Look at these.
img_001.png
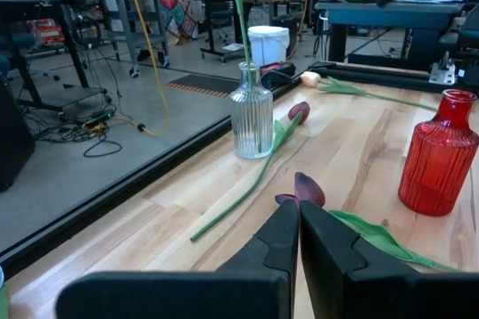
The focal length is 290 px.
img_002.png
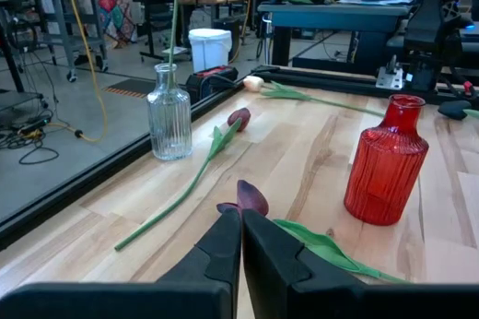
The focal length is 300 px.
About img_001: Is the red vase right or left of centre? right
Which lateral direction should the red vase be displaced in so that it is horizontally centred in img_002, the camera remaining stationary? left
